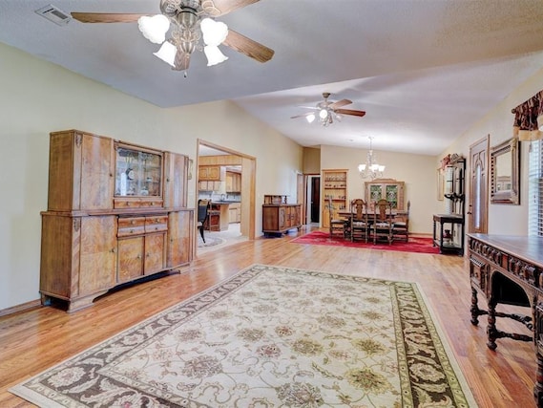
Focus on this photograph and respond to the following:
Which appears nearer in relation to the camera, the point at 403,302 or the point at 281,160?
the point at 403,302

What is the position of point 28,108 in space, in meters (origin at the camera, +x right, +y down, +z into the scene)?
(-2.27, -0.89, 2.54)

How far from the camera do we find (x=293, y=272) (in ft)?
13.3

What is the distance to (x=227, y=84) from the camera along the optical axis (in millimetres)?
3164

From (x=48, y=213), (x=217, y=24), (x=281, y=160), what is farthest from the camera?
(x=281, y=160)

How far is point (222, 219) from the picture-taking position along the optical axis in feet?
30.2

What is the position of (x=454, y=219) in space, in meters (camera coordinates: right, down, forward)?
(3.50, 0.29, 5.60)

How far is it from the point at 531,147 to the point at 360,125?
3.62 metres

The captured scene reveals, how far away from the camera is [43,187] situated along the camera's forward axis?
8.81 feet

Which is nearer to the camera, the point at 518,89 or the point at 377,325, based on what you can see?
the point at 377,325

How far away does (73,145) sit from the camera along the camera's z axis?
258cm

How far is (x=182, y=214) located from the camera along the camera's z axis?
3937 mm

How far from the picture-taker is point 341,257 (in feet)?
17.1

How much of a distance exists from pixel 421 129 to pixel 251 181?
12.8 feet

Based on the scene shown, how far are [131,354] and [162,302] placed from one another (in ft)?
3.19

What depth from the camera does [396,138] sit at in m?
7.10

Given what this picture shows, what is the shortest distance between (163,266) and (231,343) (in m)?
1.93

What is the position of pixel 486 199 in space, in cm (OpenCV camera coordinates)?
(323, -7, 442)

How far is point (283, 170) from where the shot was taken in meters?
9.21

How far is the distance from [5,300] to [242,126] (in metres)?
5.11

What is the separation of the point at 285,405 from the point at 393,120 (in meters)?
5.42

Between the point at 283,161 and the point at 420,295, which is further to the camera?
the point at 283,161

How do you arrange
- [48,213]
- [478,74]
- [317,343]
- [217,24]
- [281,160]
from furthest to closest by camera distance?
1. [281,160]
2. [478,74]
3. [48,213]
4. [317,343]
5. [217,24]
